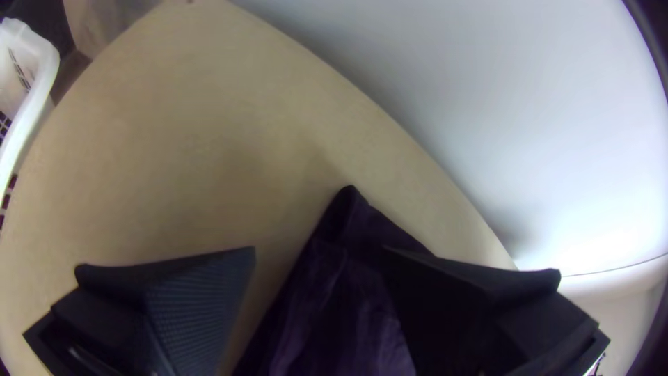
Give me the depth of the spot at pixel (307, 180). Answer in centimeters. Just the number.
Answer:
19.4
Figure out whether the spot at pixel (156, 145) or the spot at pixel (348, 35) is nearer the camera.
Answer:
spot at pixel (156, 145)
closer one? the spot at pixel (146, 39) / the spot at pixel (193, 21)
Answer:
spot at pixel (146, 39)
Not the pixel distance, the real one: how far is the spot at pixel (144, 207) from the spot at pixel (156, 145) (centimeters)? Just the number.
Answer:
4.4
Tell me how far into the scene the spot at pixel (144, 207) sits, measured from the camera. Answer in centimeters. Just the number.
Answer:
12.9
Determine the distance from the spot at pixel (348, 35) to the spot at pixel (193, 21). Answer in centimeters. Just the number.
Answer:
21.1
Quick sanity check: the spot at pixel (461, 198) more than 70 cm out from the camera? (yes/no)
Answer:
no
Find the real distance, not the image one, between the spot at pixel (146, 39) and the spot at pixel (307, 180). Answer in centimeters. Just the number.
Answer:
20.0
